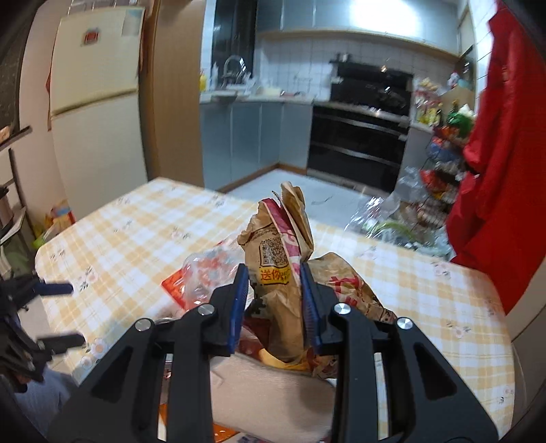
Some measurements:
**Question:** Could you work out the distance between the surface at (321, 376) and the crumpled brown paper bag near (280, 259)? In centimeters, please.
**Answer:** 10.2cm

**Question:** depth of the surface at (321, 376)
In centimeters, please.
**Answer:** 12.5cm

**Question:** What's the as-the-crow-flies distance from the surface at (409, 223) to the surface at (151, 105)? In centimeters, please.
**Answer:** 160.6cm

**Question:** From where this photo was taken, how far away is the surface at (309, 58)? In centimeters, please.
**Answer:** 194.0cm

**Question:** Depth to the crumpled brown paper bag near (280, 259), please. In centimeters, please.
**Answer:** 12.4cm

